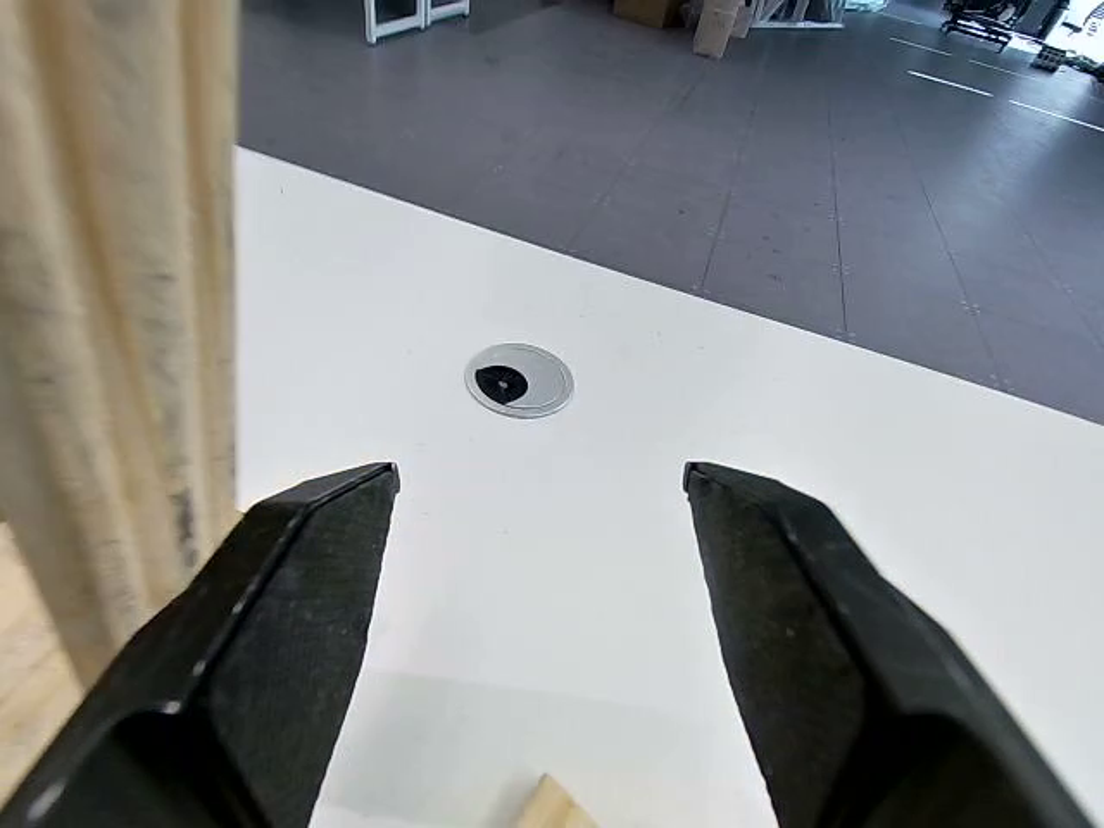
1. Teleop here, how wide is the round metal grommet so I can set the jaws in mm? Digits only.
57
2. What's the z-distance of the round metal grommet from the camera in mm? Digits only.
284
